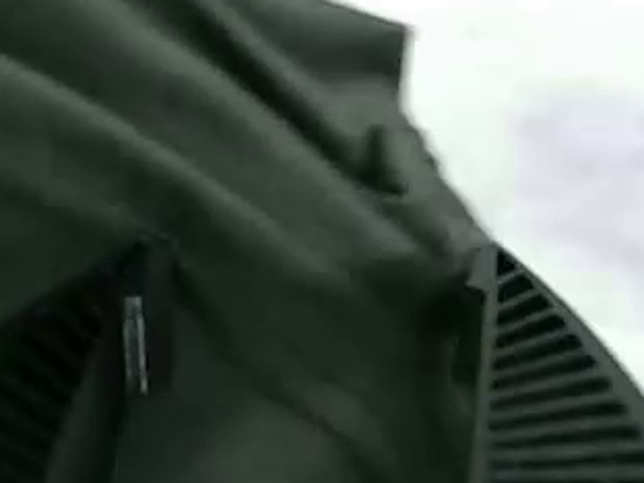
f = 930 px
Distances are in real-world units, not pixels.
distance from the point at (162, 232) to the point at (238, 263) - 0.5 inches
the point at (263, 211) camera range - 5.3 inches
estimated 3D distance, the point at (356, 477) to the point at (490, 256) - 1.7 inches
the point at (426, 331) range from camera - 5.6 inches
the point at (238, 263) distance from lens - 5.4 inches
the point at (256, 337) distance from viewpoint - 5.6 inches
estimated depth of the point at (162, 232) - 5.3 inches
